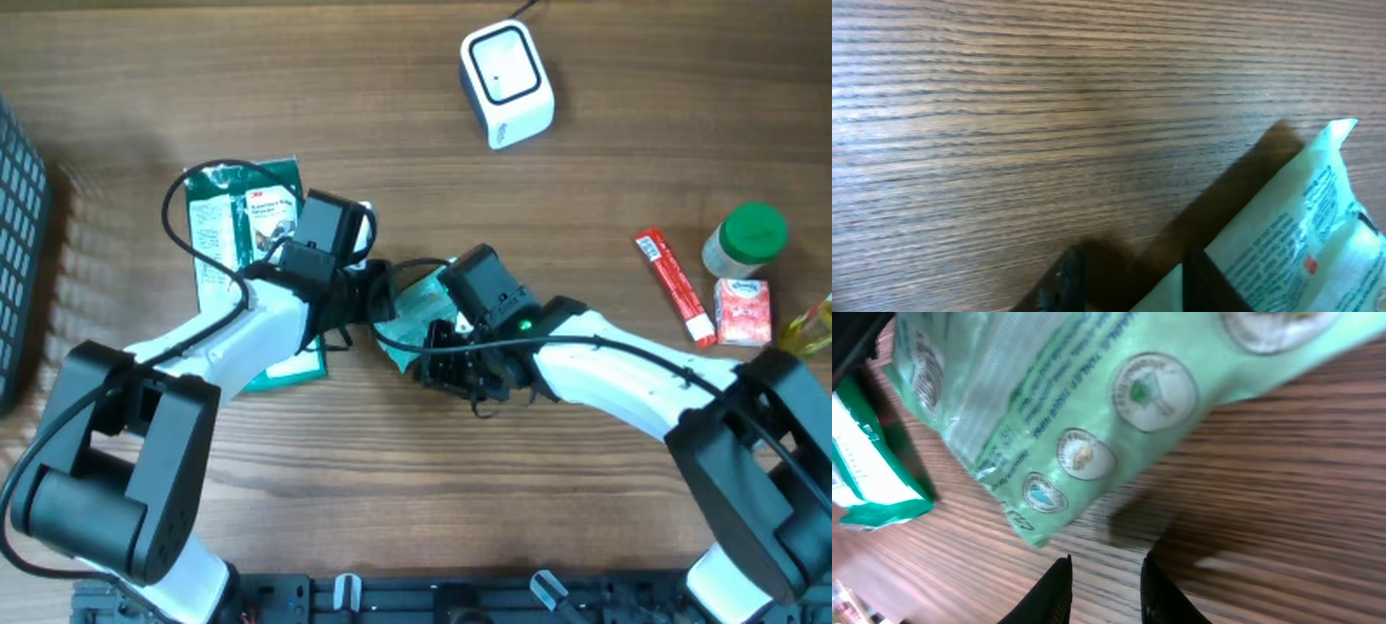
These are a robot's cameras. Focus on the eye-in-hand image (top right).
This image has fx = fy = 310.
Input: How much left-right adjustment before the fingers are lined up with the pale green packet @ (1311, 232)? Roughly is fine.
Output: right by 6 centimeters
